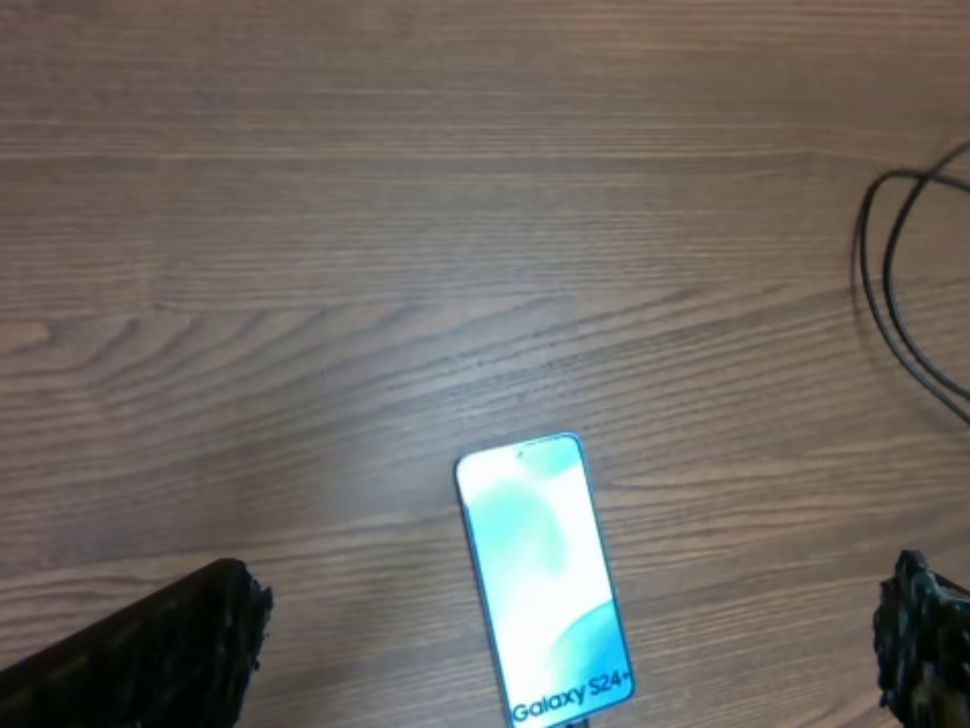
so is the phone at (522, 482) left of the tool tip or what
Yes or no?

Yes.

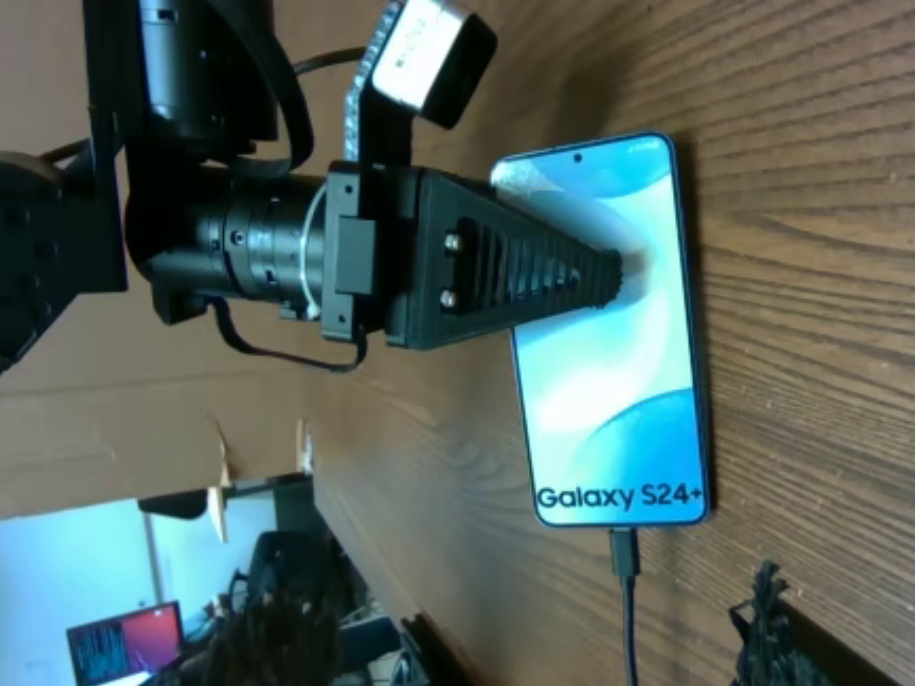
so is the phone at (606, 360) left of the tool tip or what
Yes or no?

No.

